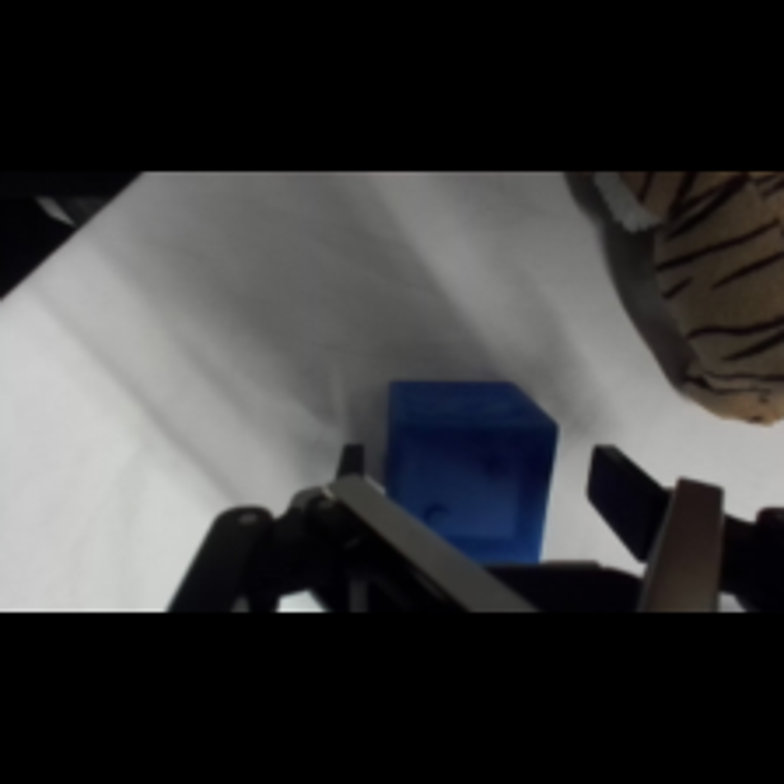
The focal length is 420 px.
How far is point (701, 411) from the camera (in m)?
0.19
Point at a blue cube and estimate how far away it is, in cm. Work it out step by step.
Position in the image: (474, 463)
Endpoints: (390, 470), (550, 478)
Size in pixels = sqrt((550 - 390)**2 + (478 - 470)**2) = 160 px
Physical size ~ 5.6 cm
Distance = focal length * physical size / size in pixels = 420 * 5.6 / 160 = 14.7 cm
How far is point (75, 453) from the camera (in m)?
0.19
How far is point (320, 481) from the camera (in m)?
0.20
